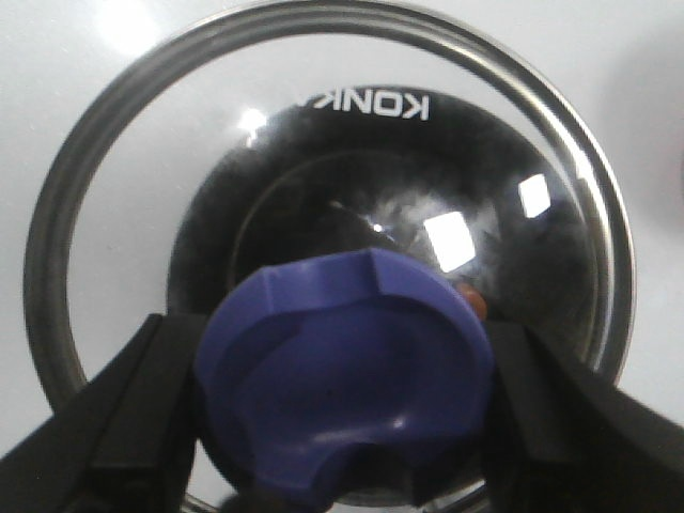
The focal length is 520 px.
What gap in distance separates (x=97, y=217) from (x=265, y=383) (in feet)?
0.782

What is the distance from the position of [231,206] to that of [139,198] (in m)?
0.154

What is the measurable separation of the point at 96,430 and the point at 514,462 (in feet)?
0.205

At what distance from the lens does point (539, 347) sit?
0.098 metres

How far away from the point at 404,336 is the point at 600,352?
98mm

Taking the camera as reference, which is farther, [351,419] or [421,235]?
[421,235]

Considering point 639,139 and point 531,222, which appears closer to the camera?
point 531,222

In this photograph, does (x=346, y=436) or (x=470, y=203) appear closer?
(x=346, y=436)

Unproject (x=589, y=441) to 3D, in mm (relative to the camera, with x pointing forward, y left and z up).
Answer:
(79, -37, -31)

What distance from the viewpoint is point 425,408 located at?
91mm

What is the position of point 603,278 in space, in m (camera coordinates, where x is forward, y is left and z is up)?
(0.159, -0.078, -0.014)

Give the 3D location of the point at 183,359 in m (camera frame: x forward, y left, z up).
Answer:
(0.092, 0.028, -0.022)

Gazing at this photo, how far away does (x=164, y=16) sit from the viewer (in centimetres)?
29.7

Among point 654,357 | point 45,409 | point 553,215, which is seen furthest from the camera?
point 654,357

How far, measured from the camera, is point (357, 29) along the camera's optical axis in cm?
15.3

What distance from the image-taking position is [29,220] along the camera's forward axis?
0.949ft

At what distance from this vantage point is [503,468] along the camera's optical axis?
0.284 feet

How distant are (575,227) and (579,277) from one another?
1.5 centimetres

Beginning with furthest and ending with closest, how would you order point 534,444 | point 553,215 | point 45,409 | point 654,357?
1. point 654,357
2. point 45,409
3. point 553,215
4. point 534,444

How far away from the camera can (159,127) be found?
29.5 centimetres

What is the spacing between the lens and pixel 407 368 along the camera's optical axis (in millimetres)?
91

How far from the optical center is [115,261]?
11.48 inches
